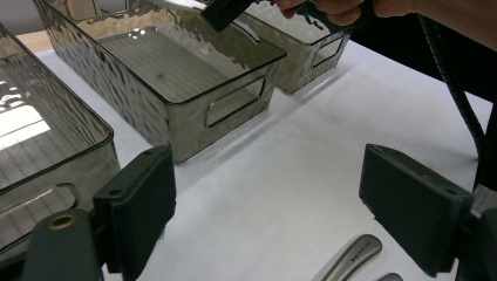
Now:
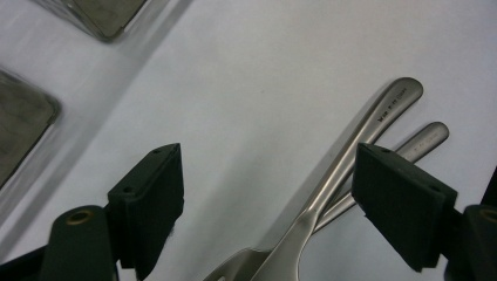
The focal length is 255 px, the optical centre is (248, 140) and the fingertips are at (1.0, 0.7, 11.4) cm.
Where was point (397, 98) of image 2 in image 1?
[364, 247]
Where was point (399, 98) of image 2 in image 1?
[365, 248]
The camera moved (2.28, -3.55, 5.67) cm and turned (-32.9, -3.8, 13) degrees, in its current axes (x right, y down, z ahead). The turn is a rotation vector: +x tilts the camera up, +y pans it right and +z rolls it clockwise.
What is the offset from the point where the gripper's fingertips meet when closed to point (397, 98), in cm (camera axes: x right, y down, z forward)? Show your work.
Match in image 1: (364, 247)
Lens distortion: small
Corrected for the turn = (364, 247) rotated by (32.9, 3.8, -13) degrees = (385, 66)
Parallax in y = 66 − 98 = -32 px
Pixels from centre = 66 − 140 = -74 px
Depth = (focal length × move down − pixels from centre × move ahead) / parallax = (255 × (-3.55) − (-74) × 5.67) / (-32) = (-905.25 − (-419.58)) / (-32) = -485.67 / (-32) = 15.2 cm
Right of the camera = (x − centre x) × depth / focal length = (397 − 248) × 15.2 / 255 = 8.9 cm
Down from the camera = (y − centre y) × depth / focal length = (98 − 140) × 15.2 / 255 = -2.5 cm
Offset = (right, down, depth) − fingertips = (8.9, -2.5, 15.2) − (1.0, 0.7, 11.4) = (7.9, -3.2, 3.8) cm
Would the fingertips close on that exact spot? no
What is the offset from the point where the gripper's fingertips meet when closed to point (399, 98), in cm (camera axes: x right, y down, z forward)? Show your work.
Match in image 1: (365, 248)
Lens distortion: small
Corrected for the turn = (365, 248) rotated by (32.9, 3.8, -13) degrees = (386, 67)
Parallax in y = 67 − 98 = -31 px
Pixels from centre = 67 − 140 = -73 px
Depth = (focal length × move down − pixels from centre × move ahead) / parallax = (255 × (-3.55) − (-73) × 5.67) / (-31) = (-905.25 − (-413.91)) / (-31) = -491.34 / (-31) = 15.8 cm
Right of the camera = (x − centre x) × depth / focal length = (399 − 248) × 15.8 / 255 = 9.4 cm
Down from the camera = (y − centre y) × depth / focal length = (98 − 140) × 15.8 / 255 = -2.6 cm
Offset = (right, down, depth) − fingertips = (9.4, -2.6, 15.8) − (1.0, 0.7, 11.4) = (8.4, -3.3, 4.4) cm
Would the fingertips close on that exact spot? no
